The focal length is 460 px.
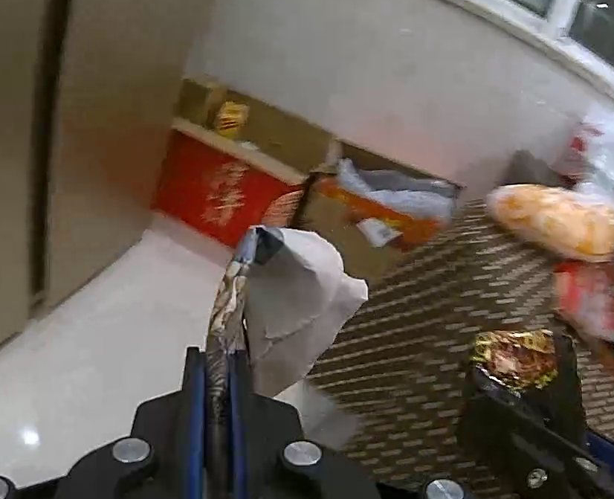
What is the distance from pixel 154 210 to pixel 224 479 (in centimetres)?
138.7

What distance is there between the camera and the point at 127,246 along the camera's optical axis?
3.836 ft

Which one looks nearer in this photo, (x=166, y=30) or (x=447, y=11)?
(x=166, y=30)

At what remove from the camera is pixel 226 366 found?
106 millimetres

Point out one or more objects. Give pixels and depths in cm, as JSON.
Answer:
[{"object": "folded newspaper", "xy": [293, 303], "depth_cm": 14.1}]

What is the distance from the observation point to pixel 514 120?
1178 mm

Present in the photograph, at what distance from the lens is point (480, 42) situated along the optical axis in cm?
111.8

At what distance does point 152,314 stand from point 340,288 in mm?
987

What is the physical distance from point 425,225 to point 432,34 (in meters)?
0.534

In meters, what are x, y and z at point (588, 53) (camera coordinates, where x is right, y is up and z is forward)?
(0.878, 0.569, 1.100)

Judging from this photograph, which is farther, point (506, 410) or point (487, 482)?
point (487, 482)

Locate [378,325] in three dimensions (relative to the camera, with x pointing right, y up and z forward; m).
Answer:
(0.058, -0.060, 0.362)

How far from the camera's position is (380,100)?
1.273 metres

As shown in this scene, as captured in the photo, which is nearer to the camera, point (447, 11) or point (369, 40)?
point (447, 11)

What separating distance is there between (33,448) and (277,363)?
30.27 inches

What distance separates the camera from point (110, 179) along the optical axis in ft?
3.058

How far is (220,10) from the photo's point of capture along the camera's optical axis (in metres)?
1.278

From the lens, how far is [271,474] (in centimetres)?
7.3
